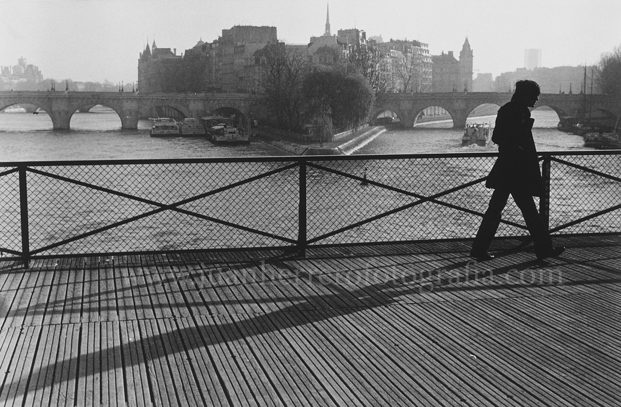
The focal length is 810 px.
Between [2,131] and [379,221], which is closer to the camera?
[379,221]

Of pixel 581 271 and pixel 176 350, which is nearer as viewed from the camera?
pixel 176 350

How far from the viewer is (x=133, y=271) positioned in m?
5.18

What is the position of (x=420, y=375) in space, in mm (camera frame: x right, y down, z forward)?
(452, 708, 3338)

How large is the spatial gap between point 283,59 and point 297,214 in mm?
39553

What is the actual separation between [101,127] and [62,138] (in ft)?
35.3

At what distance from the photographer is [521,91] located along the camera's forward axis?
5.23m

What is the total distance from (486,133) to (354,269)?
4521 cm

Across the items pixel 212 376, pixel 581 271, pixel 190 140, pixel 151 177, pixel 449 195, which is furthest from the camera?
pixel 190 140

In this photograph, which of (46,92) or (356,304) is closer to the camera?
(356,304)

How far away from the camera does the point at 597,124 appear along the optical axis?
188ft

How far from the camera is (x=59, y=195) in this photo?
23.0 metres

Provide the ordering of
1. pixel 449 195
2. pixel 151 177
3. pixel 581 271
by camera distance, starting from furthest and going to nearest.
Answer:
pixel 151 177
pixel 449 195
pixel 581 271

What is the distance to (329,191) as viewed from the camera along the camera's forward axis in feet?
89.2

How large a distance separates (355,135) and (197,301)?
140ft

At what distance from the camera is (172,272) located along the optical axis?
515cm

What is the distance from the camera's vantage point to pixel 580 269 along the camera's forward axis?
5270 millimetres

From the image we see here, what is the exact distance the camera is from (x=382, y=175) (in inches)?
1152

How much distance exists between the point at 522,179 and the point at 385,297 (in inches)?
57.0

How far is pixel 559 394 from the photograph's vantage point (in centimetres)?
314

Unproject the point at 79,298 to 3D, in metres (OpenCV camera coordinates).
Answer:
(-1.28, 0.53, 4.51)

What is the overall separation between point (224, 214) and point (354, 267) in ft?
47.2

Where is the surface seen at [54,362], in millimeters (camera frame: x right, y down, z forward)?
(-1090, 677, 3451)
